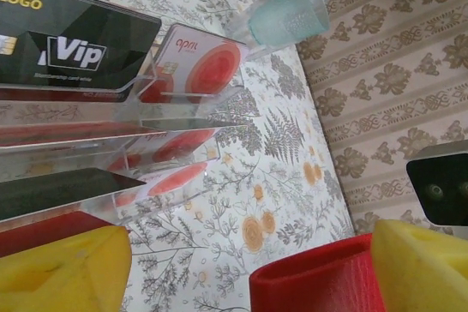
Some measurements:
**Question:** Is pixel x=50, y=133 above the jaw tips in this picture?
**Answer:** Yes.

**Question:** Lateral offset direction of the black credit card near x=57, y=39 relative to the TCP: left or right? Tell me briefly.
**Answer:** Left.

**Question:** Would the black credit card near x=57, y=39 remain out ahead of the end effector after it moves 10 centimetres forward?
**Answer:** No

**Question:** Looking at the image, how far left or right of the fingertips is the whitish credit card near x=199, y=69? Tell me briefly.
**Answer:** For the whitish credit card near x=199, y=69: 3.5 centimetres left.

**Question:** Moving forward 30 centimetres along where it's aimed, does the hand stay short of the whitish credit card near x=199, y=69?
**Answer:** No

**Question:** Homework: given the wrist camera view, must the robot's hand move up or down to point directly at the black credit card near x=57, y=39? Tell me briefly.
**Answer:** Up, as the camera sees it.

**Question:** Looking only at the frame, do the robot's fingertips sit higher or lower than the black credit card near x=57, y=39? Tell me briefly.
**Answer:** The robot's fingertips are lower in the frame.

